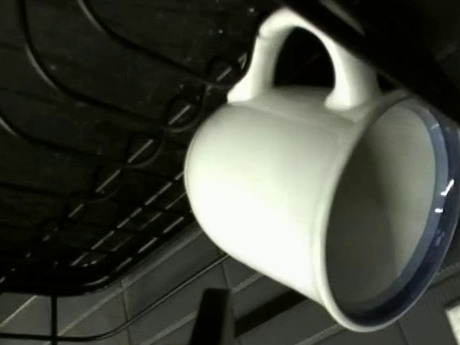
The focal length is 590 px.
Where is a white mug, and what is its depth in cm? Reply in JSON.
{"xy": [326, 168], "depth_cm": 19.3}
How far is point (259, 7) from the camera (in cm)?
24.6
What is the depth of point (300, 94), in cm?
23.0
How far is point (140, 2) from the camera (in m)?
0.229
